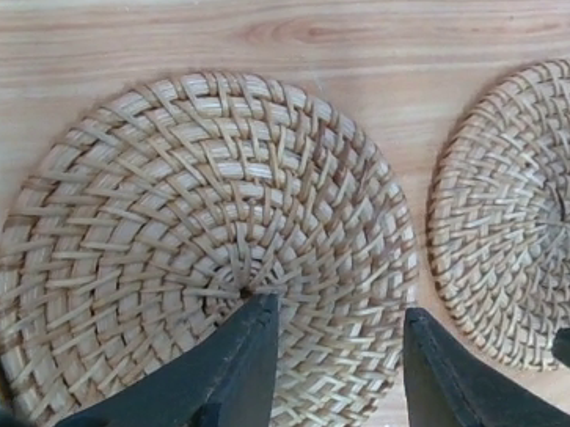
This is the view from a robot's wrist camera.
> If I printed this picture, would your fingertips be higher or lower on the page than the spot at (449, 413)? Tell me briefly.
The fingertips are higher in the picture.
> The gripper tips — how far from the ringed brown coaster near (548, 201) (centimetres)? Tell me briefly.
The separation between the fingertips and the ringed brown coaster near (548, 201) measures 8.5 centimeters.
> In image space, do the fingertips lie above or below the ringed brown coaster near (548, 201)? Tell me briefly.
The fingertips appear below the ringed brown coaster near (548, 201) in the shot.
